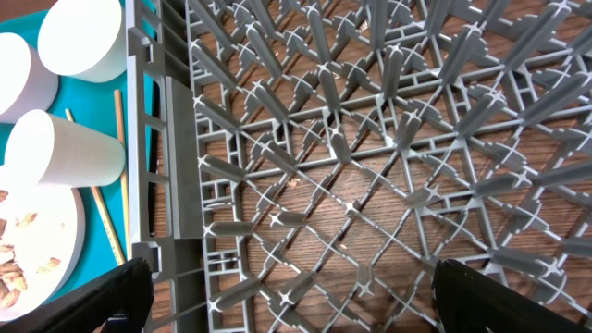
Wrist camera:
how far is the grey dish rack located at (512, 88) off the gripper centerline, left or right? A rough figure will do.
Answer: 19cm to the right to line up with the grey dish rack located at (512, 88).
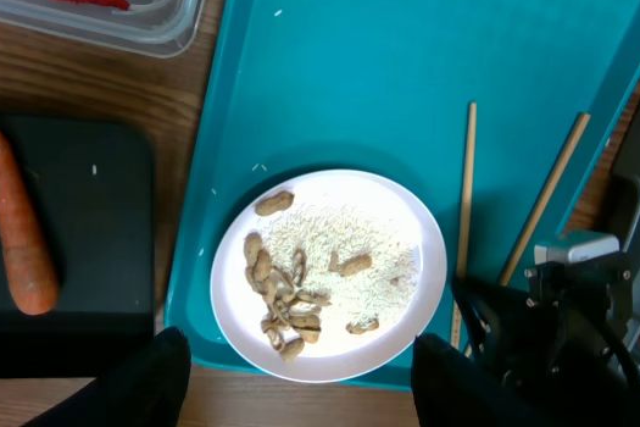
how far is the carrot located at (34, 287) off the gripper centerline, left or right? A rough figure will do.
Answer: 18cm to the left to line up with the carrot located at (34, 287).
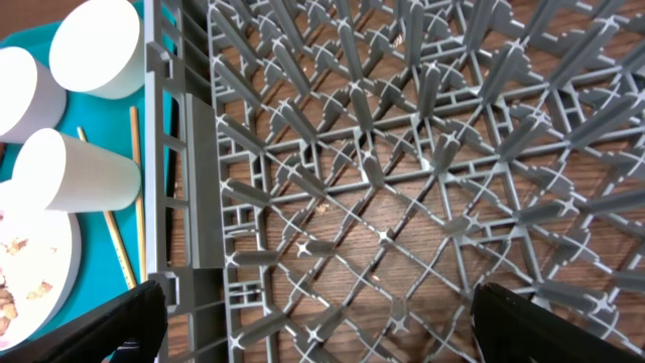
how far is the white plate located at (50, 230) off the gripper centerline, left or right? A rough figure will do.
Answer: 30cm to the left to line up with the white plate located at (50, 230).
